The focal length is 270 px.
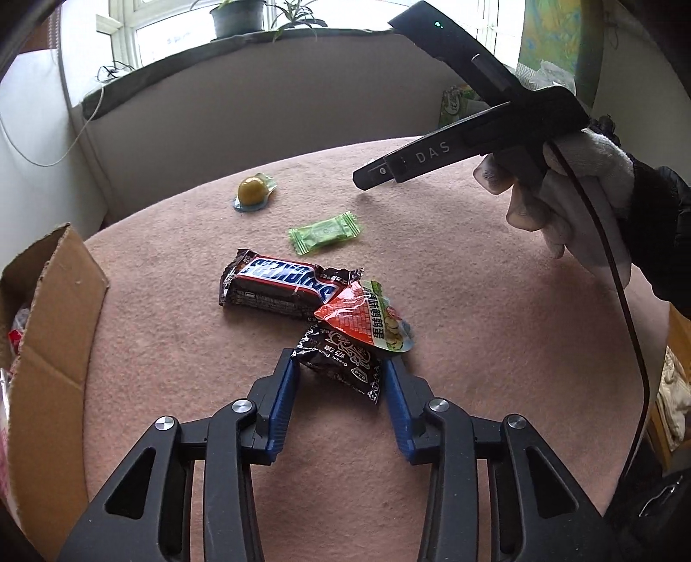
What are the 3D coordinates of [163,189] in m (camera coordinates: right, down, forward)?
(-0.467, -0.259, 0.552)

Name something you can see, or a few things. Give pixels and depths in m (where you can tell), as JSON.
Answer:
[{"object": "yellow ball sweet", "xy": [253, 192], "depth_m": 0.199}, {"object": "dark plum-candy packet", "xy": [340, 368], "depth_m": 0.105}, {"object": "open cardboard box", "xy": [47, 324]}, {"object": "green wrapped candy", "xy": [326, 231], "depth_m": 0.178}, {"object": "orange-red packet", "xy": [367, 320], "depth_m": 0.116}]

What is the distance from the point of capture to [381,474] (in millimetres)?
89

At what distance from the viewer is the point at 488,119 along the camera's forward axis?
99 mm

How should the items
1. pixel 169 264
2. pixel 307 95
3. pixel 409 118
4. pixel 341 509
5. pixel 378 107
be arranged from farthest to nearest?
pixel 409 118
pixel 378 107
pixel 307 95
pixel 169 264
pixel 341 509

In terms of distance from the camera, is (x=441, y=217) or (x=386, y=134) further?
(x=386, y=134)

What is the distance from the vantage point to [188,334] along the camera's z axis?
0.133 m

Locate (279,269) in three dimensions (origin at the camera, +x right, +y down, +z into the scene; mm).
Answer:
(-33, -10, 138)

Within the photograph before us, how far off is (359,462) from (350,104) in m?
0.796

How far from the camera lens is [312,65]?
1.624 ft

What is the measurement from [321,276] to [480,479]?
129mm

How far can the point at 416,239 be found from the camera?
0.593 feet

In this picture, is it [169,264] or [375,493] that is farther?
[169,264]

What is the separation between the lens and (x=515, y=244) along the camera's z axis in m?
0.180

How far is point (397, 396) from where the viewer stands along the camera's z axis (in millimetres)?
85

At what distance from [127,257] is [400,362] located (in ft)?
0.749

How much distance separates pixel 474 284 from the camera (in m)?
0.155

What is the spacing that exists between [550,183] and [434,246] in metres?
0.096
